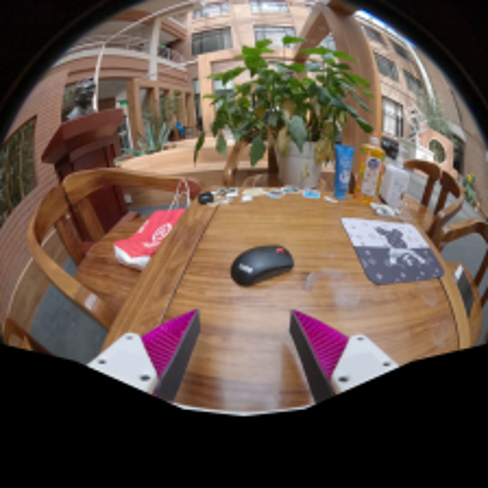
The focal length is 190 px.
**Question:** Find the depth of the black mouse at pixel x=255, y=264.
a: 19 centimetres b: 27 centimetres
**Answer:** b

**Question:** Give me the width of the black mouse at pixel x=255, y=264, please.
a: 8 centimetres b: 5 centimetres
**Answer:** b

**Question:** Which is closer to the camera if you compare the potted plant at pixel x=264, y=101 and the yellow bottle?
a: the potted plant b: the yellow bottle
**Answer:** b

